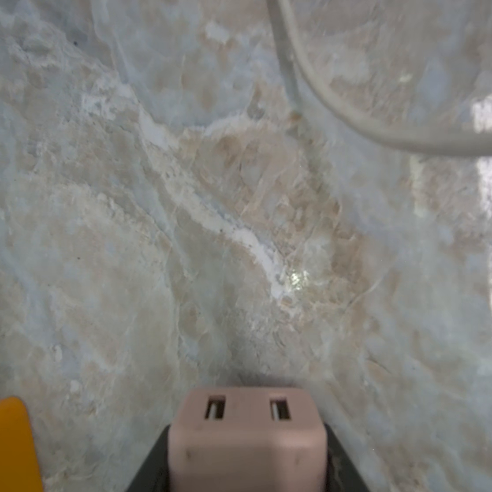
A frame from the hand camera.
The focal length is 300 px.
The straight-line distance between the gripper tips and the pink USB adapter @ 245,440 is 3 cm.
